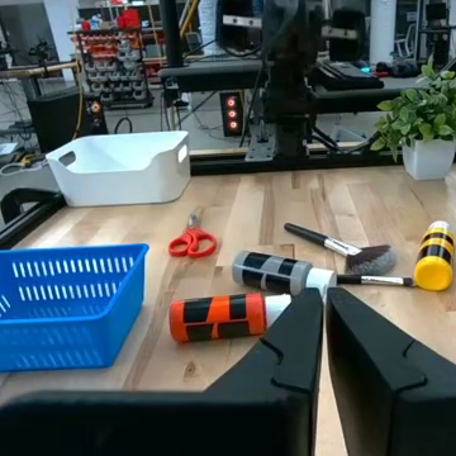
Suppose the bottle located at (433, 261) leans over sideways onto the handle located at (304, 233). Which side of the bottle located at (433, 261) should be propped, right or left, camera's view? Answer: left
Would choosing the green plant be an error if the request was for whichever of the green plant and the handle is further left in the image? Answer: yes
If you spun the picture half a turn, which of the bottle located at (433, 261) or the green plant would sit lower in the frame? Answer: the green plant
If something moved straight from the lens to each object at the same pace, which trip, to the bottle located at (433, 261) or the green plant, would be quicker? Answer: the bottle
